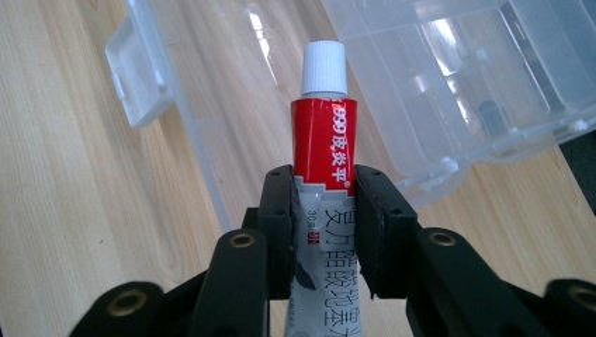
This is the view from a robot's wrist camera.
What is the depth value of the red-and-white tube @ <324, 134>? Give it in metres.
0.091 metres.
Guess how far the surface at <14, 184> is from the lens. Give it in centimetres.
23.6 centimetres.
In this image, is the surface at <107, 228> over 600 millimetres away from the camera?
No.
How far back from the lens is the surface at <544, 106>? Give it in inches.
16.0 inches.
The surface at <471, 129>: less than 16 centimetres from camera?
No.
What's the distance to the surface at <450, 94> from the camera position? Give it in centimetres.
36.9 centimetres.
